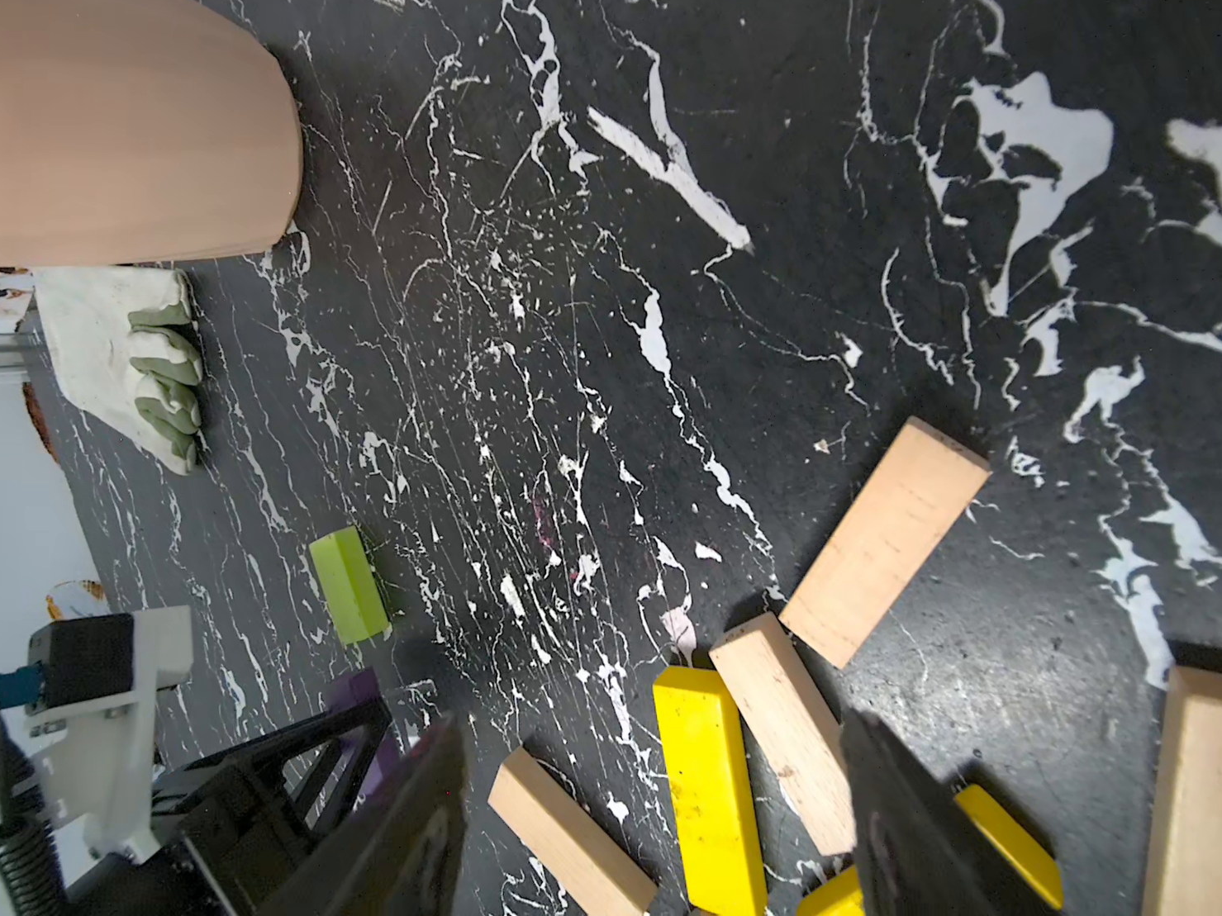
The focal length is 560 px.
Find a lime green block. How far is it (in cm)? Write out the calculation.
Pixel: (339, 556)
Edge pixels: (330, 535), (366, 638)
Apparent size = √((366 − 330)² + (638 − 535)²) = 109 px
True size ≈ 5.9 cm
Depth = focal length × true size / apparent size = 560 × 5.9 / 109 = 30.3 cm
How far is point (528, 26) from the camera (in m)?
0.22
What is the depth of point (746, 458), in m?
0.20
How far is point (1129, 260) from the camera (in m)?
0.14
